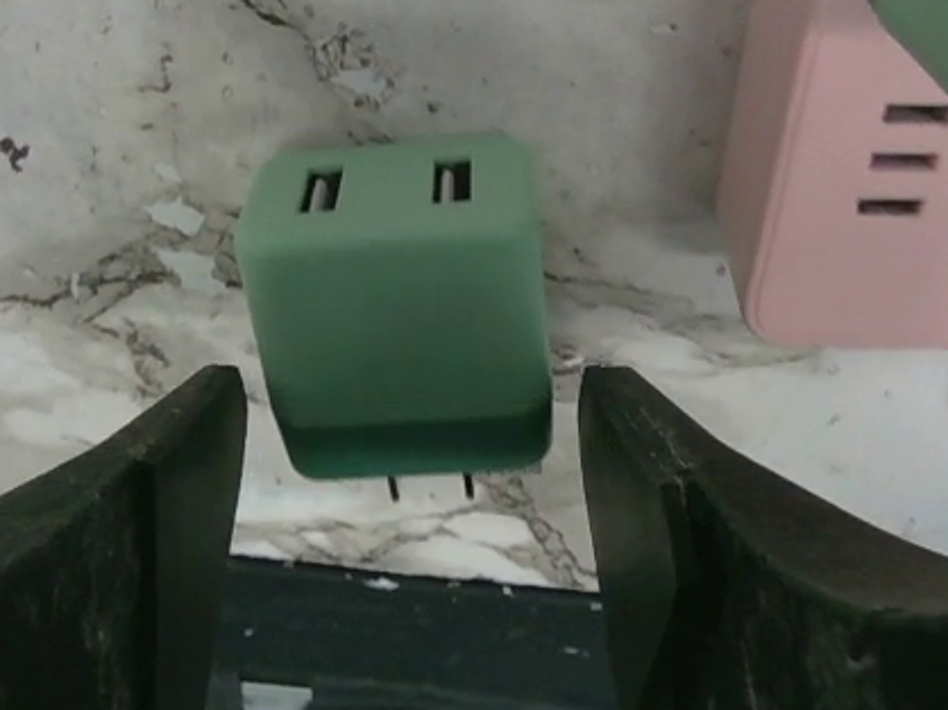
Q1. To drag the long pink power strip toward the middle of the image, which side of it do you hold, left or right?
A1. Left

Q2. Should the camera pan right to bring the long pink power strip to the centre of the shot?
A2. Yes

